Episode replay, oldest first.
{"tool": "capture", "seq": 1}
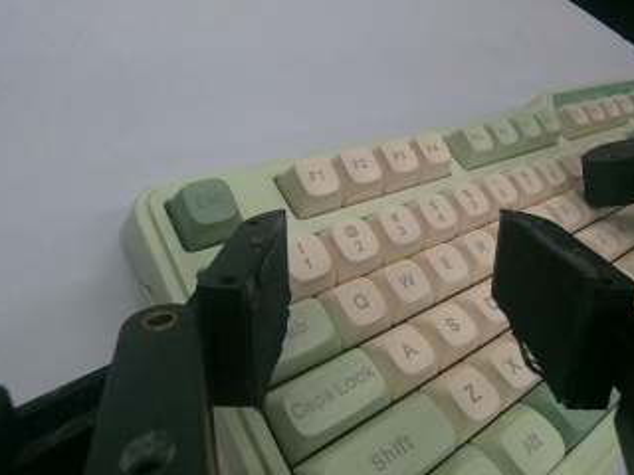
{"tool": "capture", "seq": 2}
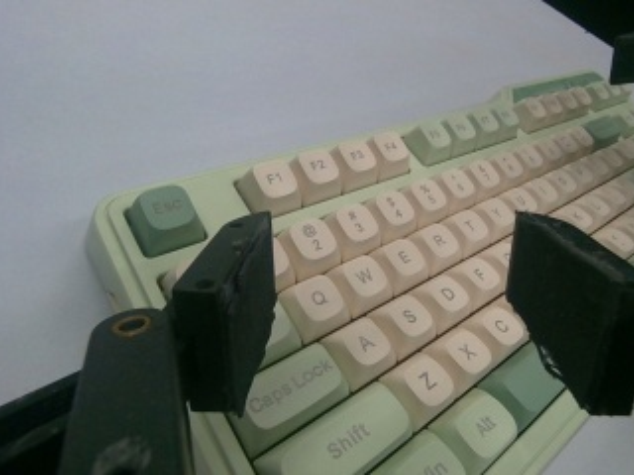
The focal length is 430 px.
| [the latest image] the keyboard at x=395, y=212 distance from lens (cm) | 16.0 |
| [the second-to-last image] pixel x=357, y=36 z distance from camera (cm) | 30.7 |
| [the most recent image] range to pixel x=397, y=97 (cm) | 28.5 |
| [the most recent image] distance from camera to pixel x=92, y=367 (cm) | 6.4 |
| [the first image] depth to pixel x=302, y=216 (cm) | 14.7 |
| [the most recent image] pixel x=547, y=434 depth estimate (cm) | 12.8 |
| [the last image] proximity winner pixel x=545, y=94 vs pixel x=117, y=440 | pixel x=117, y=440 |
